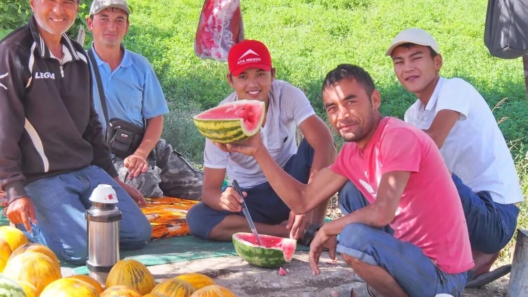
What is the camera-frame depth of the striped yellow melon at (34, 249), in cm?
330.9
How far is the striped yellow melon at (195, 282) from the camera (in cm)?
322.9
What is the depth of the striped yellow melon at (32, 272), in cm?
305.9
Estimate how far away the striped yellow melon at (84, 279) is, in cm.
310.4
